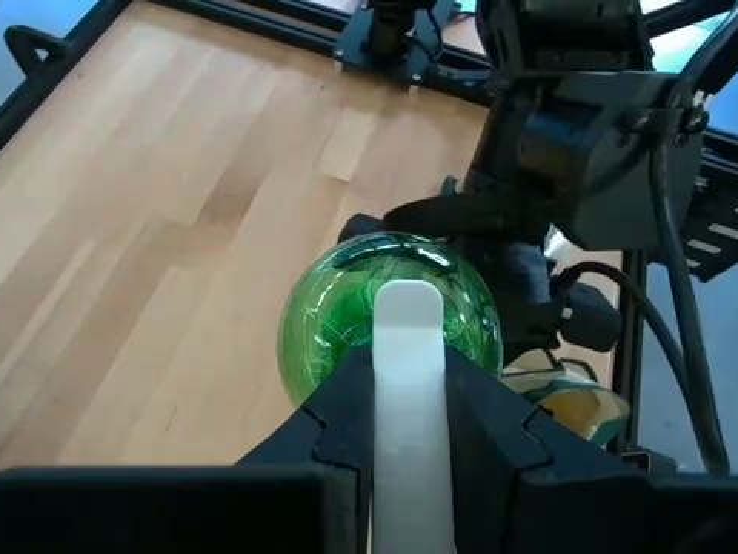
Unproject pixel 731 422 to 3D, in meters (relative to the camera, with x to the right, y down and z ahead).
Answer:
(1.010, 0.406, 1.404)

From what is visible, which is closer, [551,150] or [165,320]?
[551,150]

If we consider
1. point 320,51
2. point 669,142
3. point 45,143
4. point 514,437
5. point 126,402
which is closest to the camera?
point 514,437

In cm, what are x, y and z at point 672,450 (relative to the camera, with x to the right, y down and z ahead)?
(81.5, 46.5, 134.8)

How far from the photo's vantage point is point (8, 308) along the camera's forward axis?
467 mm

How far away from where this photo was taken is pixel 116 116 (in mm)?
587

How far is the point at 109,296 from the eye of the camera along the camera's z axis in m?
0.49

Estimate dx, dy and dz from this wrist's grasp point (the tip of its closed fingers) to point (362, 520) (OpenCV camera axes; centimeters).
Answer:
(-0.8, 1.4, -4.0)

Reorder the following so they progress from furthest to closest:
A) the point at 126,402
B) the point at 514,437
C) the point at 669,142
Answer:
1. the point at 126,402
2. the point at 669,142
3. the point at 514,437

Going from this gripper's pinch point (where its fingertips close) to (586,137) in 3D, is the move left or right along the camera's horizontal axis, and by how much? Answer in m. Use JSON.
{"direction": "right", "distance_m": 0.087}

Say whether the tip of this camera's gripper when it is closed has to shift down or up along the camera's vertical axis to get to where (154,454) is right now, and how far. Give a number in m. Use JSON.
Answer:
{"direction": "down", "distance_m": 0.135}

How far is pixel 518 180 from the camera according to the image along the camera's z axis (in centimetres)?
28.4

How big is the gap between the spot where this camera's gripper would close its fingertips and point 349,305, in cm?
3.3

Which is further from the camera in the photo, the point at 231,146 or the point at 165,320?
the point at 231,146

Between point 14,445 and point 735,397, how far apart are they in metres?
1.71

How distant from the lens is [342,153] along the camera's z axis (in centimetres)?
60.7

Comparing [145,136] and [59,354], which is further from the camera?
[145,136]

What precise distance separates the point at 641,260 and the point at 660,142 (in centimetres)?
41.5

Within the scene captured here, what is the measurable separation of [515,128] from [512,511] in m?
0.26

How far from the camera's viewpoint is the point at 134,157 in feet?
1.85

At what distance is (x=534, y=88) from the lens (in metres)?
0.27

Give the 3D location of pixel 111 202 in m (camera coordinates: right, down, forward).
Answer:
(-0.282, -0.081, 0.533)

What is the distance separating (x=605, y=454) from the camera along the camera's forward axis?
0.06m

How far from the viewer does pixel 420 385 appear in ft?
0.30

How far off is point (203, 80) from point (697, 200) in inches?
26.73

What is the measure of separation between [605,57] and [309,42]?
49.9cm

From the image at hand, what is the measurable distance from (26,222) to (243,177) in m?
0.23
